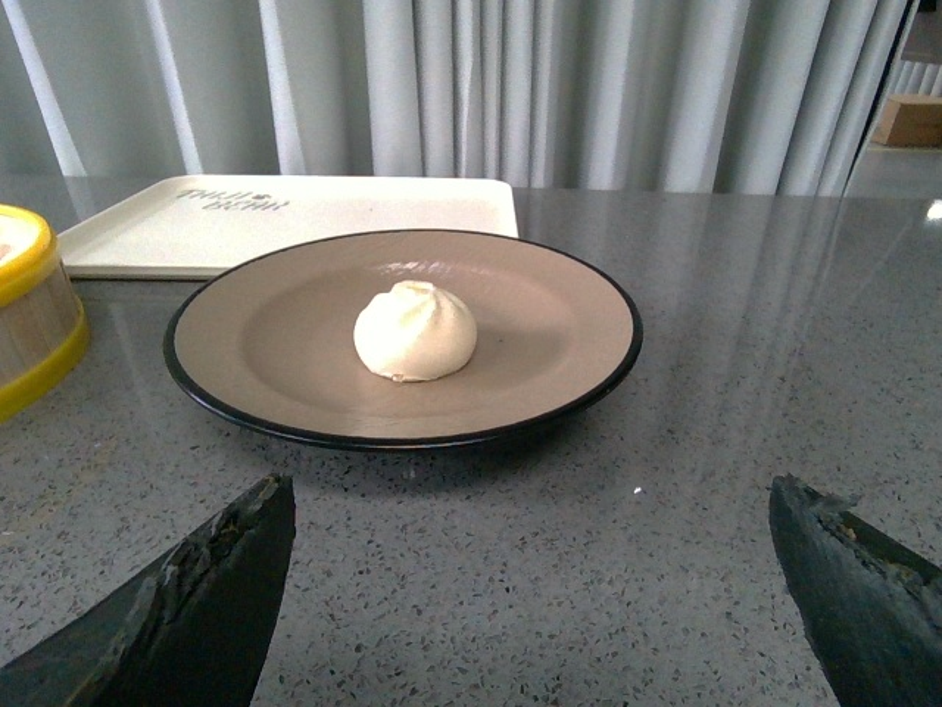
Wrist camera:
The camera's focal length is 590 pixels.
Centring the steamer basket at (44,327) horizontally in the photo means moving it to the right.
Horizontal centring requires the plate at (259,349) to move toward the right.
